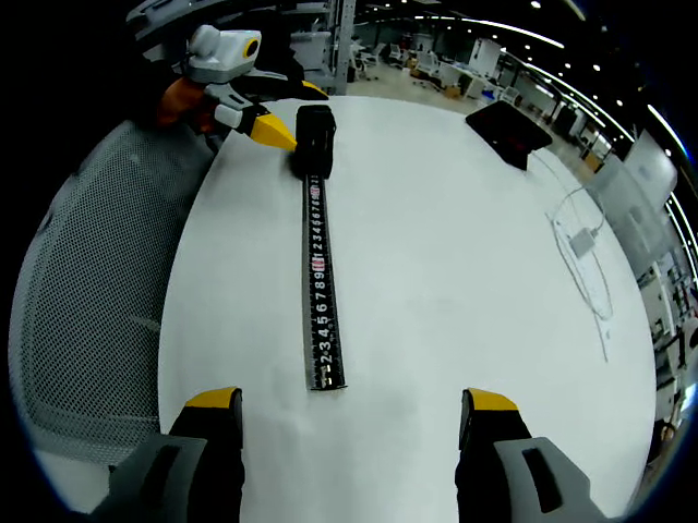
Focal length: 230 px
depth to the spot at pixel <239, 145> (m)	0.287
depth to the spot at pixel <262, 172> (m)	0.255
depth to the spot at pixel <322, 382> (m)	0.144
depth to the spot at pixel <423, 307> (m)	0.189
